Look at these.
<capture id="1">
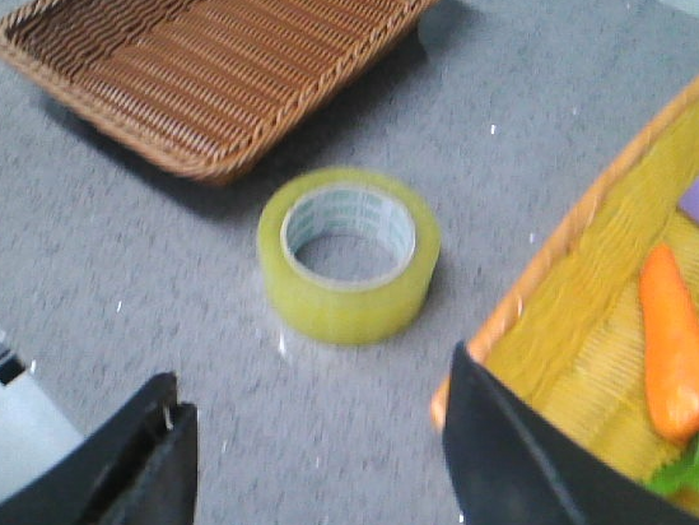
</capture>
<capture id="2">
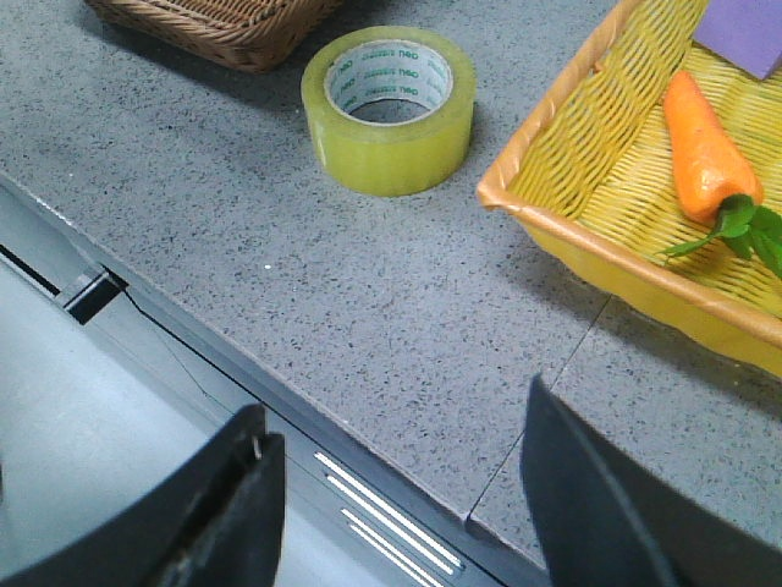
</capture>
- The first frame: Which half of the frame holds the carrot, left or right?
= right
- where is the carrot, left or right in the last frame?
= right
